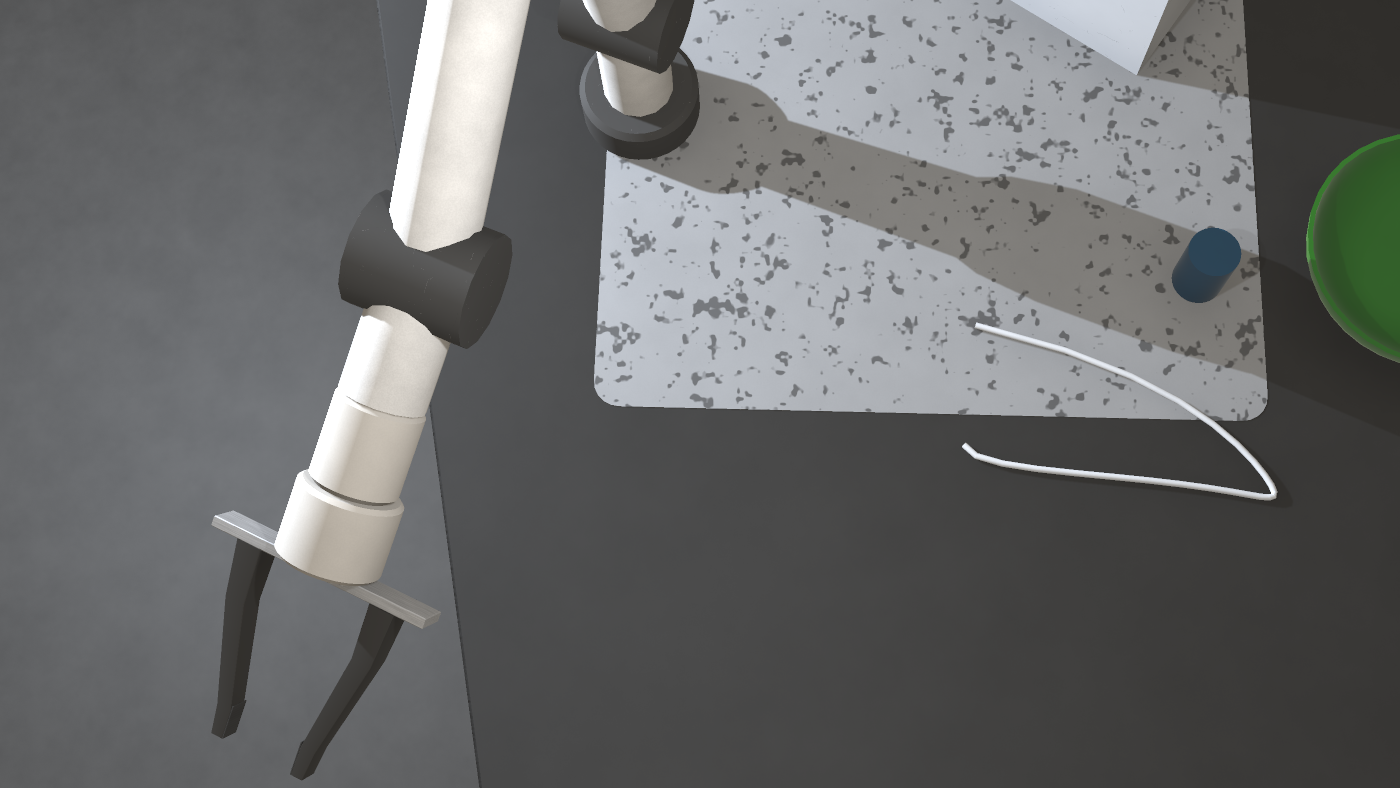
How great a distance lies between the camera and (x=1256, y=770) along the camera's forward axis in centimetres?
105.1

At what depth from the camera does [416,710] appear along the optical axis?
1.996 metres

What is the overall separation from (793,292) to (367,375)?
1.211 ft

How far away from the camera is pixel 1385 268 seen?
44.79 inches

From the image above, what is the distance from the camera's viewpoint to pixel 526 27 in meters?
1.217

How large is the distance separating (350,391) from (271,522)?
1.253 m

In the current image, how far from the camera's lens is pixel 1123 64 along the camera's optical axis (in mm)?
1188

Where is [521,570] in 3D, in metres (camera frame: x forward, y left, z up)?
(1.103, 0.111, -0.110)

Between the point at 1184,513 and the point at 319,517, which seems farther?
the point at 1184,513

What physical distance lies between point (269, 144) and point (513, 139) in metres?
1.112

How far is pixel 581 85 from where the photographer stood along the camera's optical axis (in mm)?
1166

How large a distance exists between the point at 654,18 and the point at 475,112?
0.817ft

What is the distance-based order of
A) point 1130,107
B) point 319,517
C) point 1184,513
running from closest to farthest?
1. point 319,517
2. point 1184,513
3. point 1130,107

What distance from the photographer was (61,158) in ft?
7.281

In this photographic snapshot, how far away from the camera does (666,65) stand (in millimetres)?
1075

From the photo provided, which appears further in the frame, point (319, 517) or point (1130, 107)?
point (1130, 107)

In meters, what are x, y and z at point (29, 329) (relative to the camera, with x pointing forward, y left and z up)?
(2.152, 0.816, 0.079)

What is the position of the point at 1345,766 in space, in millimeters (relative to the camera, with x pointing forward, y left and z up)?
(1049, -383, -221)

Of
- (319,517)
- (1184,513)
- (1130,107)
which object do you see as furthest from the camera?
(1130,107)

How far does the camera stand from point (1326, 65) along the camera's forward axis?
118.6cm

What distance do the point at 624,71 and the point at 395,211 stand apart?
29.2cm

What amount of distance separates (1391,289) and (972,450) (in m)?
0.291

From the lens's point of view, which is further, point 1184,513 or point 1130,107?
point 1130,107
